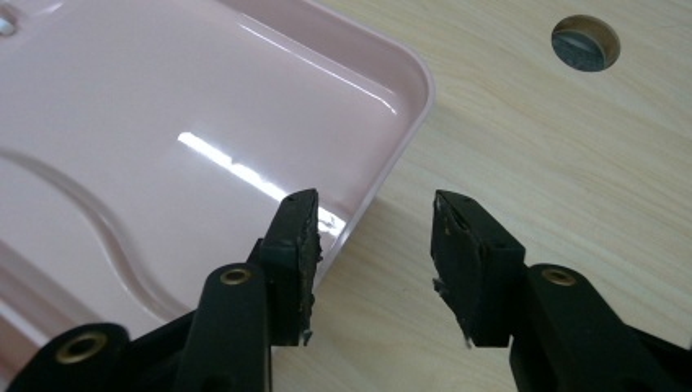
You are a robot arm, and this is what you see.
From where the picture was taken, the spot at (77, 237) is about 8.1 inches away.
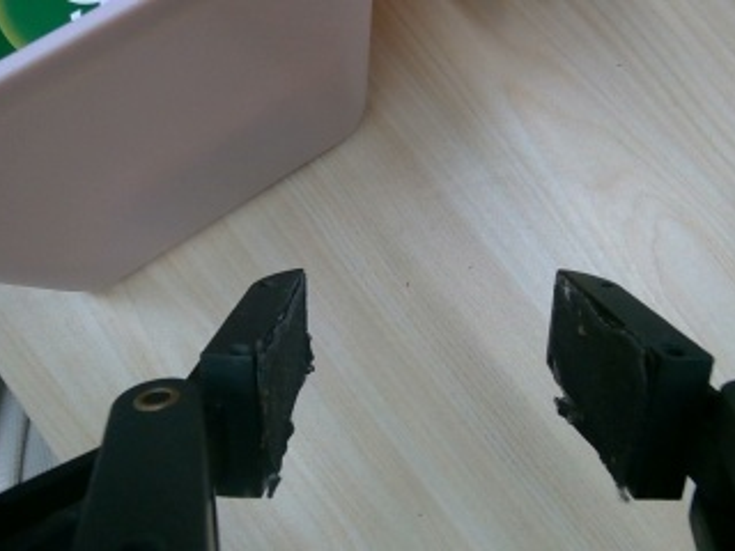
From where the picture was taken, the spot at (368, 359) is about 8.0 inches away.
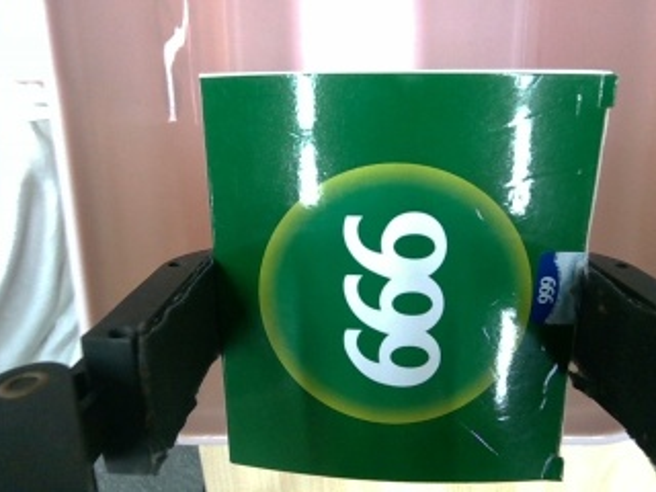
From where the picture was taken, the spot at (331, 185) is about 3.2 inches away.
